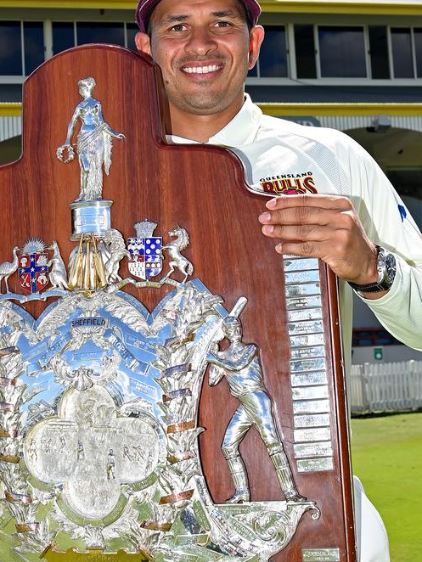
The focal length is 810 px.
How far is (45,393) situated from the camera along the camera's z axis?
1.47 metres

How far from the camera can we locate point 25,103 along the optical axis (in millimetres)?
1595

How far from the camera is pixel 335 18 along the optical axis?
63.8 feet

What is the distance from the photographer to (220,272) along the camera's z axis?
1440 mm

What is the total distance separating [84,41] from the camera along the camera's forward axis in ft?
60.0

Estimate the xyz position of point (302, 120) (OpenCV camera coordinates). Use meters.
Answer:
(1.85, -3.24, 16.61)

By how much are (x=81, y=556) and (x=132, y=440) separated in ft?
0.77

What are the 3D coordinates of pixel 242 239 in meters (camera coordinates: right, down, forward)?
(0.06, -0.07, 1.44)

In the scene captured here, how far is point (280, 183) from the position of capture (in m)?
1.72

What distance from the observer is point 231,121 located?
6.16 ft

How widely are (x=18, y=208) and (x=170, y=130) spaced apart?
13.1 inches

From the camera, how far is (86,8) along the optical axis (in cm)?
1795

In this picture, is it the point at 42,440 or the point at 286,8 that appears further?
the point at 286,8

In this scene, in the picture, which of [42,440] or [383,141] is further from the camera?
[383,141]

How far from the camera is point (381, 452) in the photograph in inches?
347

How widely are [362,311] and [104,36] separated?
27.5 feet

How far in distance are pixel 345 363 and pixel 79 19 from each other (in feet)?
58.7

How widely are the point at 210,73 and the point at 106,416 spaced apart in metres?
0.78

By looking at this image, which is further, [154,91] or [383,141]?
[383,141]

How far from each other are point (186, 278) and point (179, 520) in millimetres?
429

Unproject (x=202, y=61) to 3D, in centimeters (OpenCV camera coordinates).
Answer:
(-2, -47, 175)
